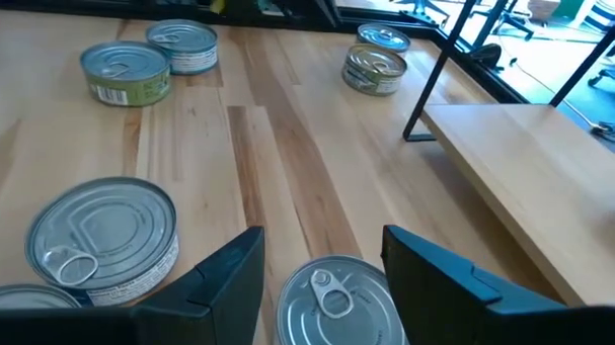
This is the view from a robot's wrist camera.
Question: To keep the silver lid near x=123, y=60 in view, which half of the photo should you cover, the left or right?
Answer: right

Question: Turning the photo 90 degrees so its right edge becomes the bottom, would the silver lid be above or below the gripper?
Answer: above

Question: To slide the silver-lidded tin near x=102, y=238 toward the centre of the photo, which side of it should I push, right or left?
Answer: left

